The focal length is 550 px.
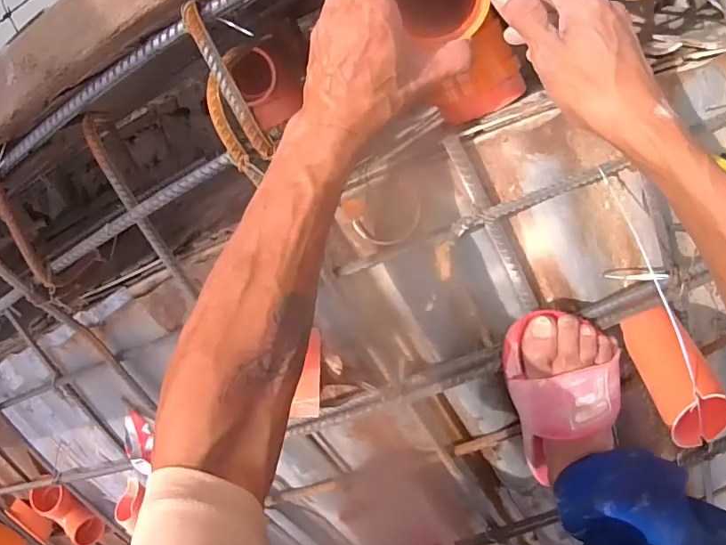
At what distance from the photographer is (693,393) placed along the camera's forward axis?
1.467 ft

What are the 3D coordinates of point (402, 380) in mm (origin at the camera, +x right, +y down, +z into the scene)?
(34, 97, 486)

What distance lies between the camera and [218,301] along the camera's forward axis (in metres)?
0.300

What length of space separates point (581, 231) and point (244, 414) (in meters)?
0.321

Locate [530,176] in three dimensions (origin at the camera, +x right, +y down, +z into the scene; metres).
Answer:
(0.137, -0.079, 0.432)

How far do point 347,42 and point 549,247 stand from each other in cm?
26.0

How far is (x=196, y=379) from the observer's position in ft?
0.906

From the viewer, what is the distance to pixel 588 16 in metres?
0.258

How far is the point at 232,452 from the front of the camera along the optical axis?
0.272m

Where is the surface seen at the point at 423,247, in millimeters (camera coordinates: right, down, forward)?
(53, -21, 473)

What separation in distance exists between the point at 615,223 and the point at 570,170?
0.079 m

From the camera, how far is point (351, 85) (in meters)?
0.331

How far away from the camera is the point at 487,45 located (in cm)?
43.1

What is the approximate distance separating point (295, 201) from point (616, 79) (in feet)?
0.644

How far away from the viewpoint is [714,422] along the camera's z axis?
17.52 inches

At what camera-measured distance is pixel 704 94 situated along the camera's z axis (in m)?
0.383
